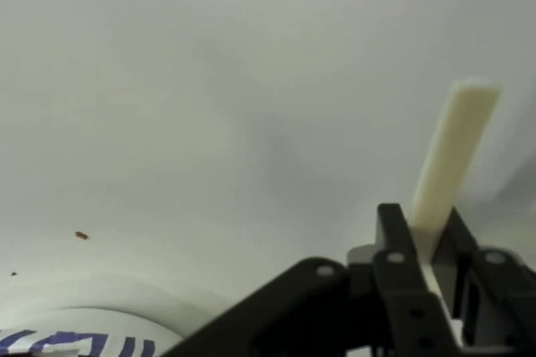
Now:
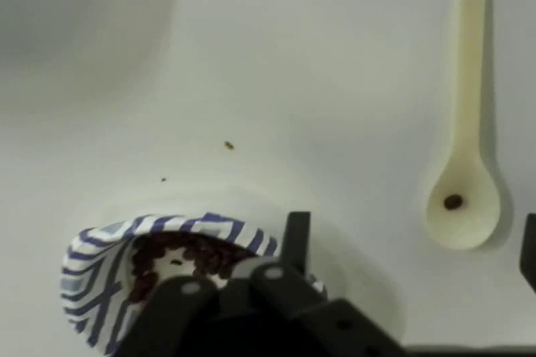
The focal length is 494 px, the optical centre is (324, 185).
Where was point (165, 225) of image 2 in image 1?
[9, 350]
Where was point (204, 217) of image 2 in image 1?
[56, 336]
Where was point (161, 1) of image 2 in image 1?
out of view
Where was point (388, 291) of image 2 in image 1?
hidden
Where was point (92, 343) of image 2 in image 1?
out of view
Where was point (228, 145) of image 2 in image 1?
[80, 235]
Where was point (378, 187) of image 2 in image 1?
[273, 262]
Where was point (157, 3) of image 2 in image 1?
out of view
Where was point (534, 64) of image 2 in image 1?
[435, 127]
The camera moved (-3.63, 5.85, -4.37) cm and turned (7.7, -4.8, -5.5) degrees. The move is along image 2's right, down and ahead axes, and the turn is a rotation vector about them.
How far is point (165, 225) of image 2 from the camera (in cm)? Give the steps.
Same point in image 1: (9, 350)
Lens distortion: small
Corrected for the turn = (9, 350) rotated by (-7.7, 4.8, 5.5) degrees = (33, 387)
Parallax in y = 387 - 225 = 162 px
Pixels from centre = 387 - 185 = 202 px
Depth = (focal length * move down - pixels from centre * move ahead) / parallax = (494 * 5.85 - 202 * (-4.37)) / 162 = (2889.9 - (-882.74)) / 162 = 3772.64 / 162 = 23.3 cm
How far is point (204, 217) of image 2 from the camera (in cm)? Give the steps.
Same point in image 1: (56, 336)
Lens distortion: small
Corrected for the turn = (56, 336) rotated by (-7.7, 4.8, 5.5) degrees = (80, 379)
Parallax in y = 379 - 217 = 162 px
Pixels from centre = 379 - 185 = 194 px
Depth = (focal length * move down - pixels from centre * move ahead) / parallax = (494 * 5.85 - 194 * (-4.37)) / 162 = (2889.9 - (-847.78)) / 162 = 3737.68 / 162 = 23.1 cm
